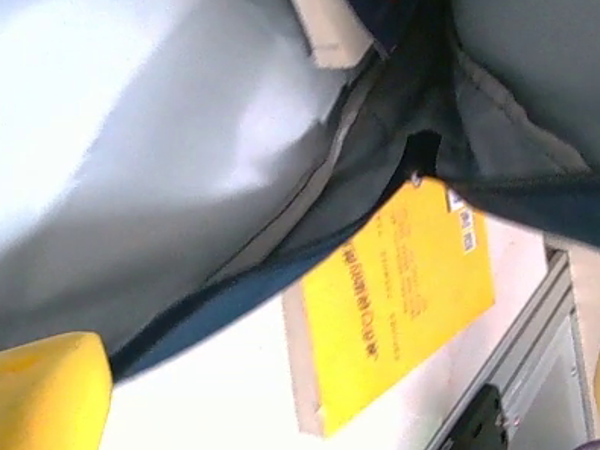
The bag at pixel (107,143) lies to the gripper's left.
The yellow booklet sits 38cm from the camera.
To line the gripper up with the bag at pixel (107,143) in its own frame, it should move 10cm left and 3cm down.
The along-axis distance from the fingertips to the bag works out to 14cm.
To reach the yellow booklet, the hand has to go right.
